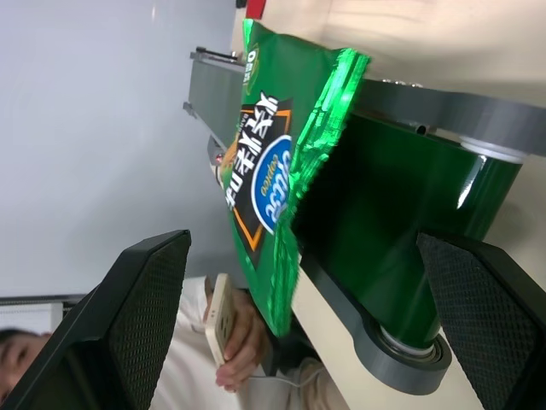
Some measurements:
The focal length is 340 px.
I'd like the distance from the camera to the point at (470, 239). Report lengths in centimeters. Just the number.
8.5

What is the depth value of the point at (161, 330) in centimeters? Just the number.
7.8

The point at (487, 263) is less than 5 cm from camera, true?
No

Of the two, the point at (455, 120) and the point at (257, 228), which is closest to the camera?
point at (455, 120)

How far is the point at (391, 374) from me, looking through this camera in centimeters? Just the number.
11.6

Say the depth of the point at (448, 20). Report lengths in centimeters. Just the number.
20.2

